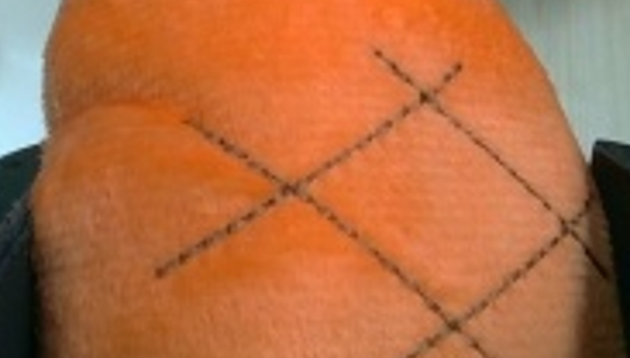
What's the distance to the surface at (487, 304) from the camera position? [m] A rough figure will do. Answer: 0.07
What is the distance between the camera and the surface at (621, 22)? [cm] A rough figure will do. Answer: 41
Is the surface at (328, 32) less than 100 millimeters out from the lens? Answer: yep
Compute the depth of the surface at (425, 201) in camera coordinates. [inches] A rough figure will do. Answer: 3
